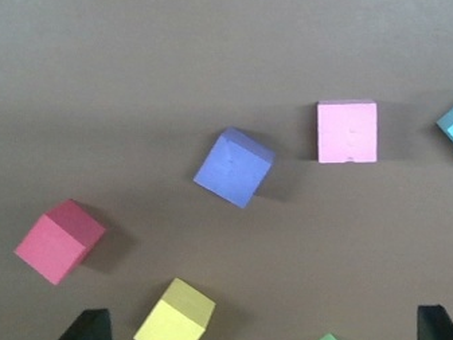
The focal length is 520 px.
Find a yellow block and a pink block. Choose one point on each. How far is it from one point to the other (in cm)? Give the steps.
Yellow block: at (176, 324), depth ≈ 57.4 cm
Pink block: at (65, 233), depth ≈ 56.3 cm
Difference in the image plane ≈ 15.8 cm
Depth difference = 57.4 - 56.3 = 1.1 cm
Total distance = sqrt(difference in the image plane^2 + depth difference^2) = sqrt(15.8^2 + 1.1^2) = 15.8 cm
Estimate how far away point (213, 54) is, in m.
0.591
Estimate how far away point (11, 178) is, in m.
0.623
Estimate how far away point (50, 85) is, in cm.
60.5
